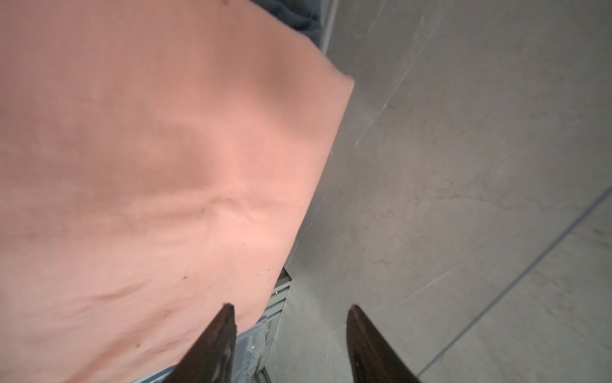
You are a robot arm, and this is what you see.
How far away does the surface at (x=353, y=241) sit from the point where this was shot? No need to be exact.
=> about 24 centimeters
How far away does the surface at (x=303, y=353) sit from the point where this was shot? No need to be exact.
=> about 33 centimeters
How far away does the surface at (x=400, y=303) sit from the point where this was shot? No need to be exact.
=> about 20 centimeters
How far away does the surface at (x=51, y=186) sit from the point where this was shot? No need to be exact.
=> about 8 centimeters
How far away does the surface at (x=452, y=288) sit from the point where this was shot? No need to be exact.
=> about 16 centimeters
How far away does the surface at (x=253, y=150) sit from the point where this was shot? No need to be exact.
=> about 12 centimeters
